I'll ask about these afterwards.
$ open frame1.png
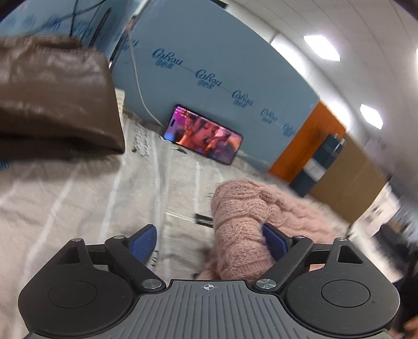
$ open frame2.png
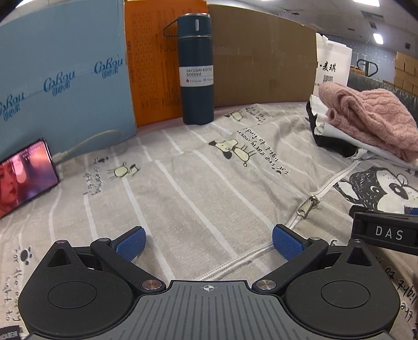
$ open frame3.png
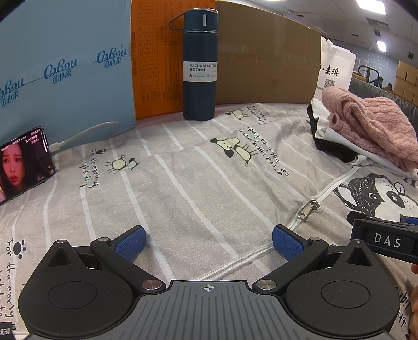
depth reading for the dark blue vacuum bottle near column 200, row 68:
31.2 centimeters
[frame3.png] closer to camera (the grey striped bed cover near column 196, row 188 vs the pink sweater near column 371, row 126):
the grey striped bed cover
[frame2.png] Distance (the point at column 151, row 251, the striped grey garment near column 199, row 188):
8.1 centimeters
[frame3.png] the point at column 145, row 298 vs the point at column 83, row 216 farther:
the point at column 83, row 216
